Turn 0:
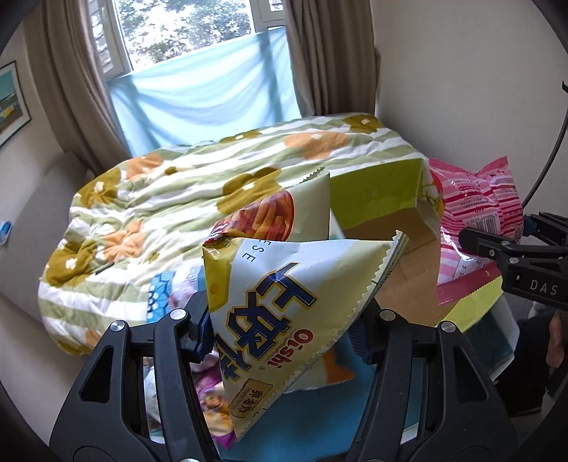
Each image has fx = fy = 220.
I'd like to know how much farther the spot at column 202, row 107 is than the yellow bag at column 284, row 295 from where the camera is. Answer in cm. around 120 centimeters
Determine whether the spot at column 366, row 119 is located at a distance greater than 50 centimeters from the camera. yes
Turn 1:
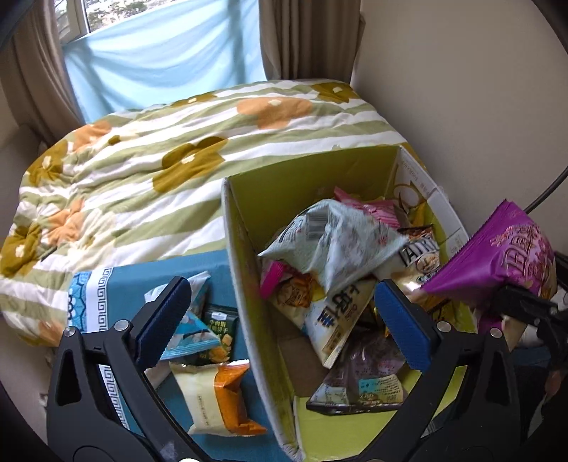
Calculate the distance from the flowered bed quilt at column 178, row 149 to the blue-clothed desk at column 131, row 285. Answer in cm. around 59 centimeters
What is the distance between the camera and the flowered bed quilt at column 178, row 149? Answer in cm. around 74 centimeters
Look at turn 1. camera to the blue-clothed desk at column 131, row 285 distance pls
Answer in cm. around 32 centimeters
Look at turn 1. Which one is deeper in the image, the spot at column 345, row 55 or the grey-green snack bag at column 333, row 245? the spot at column 345, row 55
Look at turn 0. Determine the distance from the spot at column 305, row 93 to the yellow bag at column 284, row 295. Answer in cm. around 136 centimeters
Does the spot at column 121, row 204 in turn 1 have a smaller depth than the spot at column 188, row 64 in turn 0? yes
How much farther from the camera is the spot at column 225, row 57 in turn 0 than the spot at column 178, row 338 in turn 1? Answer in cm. 85 centimeters
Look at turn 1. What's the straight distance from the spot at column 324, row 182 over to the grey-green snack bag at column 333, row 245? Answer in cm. around 13 centimeters
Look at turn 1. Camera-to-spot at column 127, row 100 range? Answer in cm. around 97 centimeters
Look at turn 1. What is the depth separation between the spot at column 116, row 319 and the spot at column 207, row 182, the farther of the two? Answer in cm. around 38 centimeters
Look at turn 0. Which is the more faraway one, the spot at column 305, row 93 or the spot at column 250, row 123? the spot at column 250, row 123
